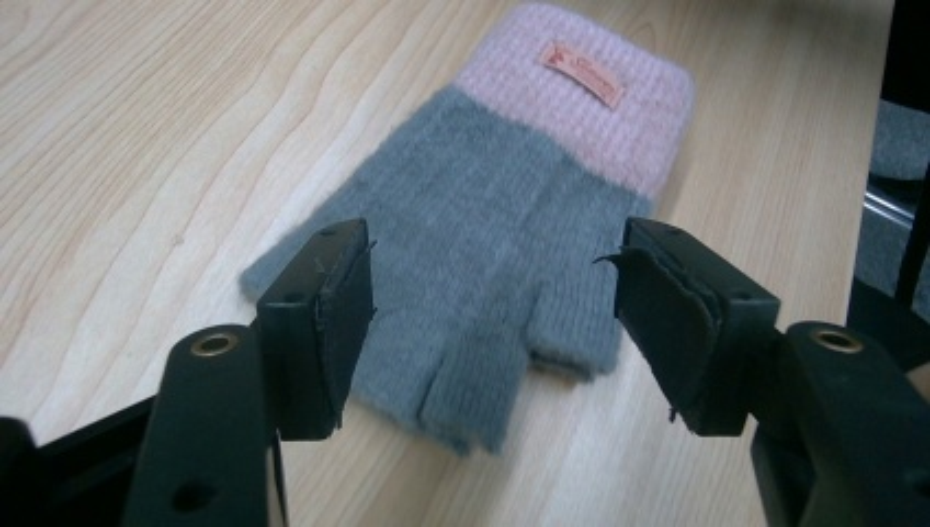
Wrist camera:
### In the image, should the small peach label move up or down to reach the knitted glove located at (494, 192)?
Down

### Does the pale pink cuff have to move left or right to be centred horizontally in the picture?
Left

